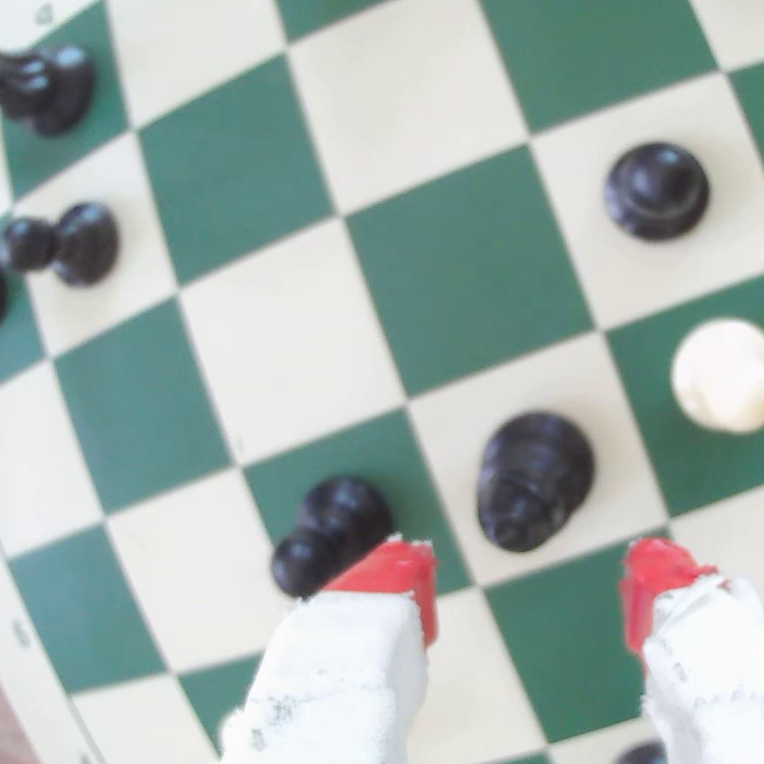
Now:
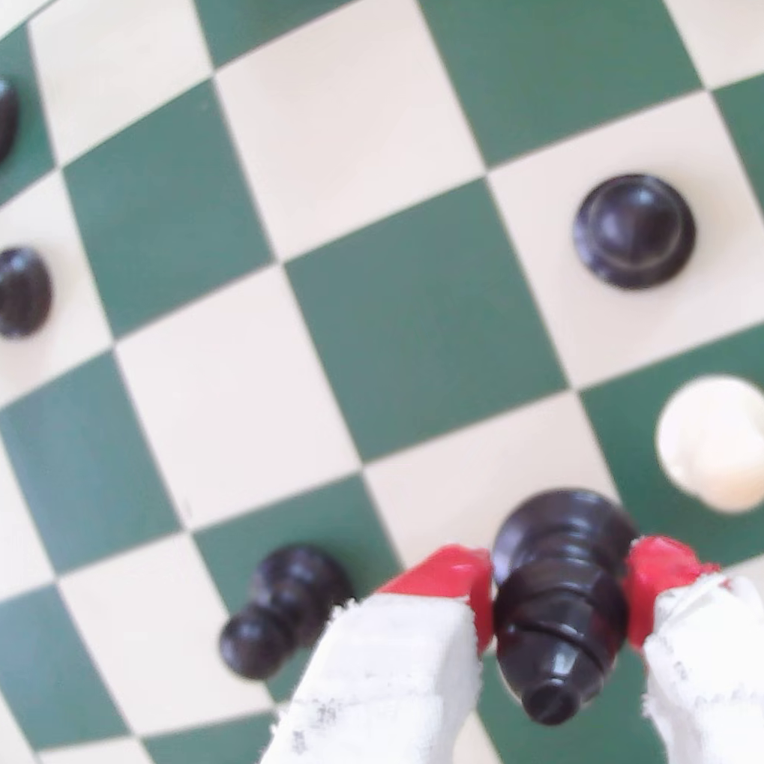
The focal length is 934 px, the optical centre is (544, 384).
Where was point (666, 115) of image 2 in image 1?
[687, 92]
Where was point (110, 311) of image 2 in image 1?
[177, 261]
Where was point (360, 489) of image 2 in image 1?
[404, 423]
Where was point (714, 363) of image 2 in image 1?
[724, 307]
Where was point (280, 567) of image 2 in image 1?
[325, 497]
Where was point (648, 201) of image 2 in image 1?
[673, 160]
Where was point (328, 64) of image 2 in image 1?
[387, 44]
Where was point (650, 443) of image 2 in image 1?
[666, 378]
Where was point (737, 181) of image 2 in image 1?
[745, 151]
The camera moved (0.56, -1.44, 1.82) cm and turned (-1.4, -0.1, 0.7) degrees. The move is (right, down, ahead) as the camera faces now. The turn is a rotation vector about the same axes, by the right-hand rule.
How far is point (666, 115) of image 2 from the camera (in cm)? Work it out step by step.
Same point in image 1: (687, 92)
Lens distortion: too large to triangulate
Depth by eye: about 13.7 cm
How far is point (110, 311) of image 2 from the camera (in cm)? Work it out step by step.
Same point in image 1: (177, 261)
Lens distortion: too large to triangulate
Depth by eye: about 15.1 cm
